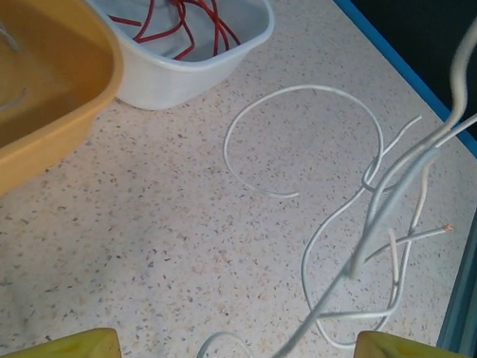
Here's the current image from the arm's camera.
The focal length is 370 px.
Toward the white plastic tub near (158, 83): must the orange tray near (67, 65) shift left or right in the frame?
Right.
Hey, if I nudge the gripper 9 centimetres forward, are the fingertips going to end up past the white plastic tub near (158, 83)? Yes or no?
No.
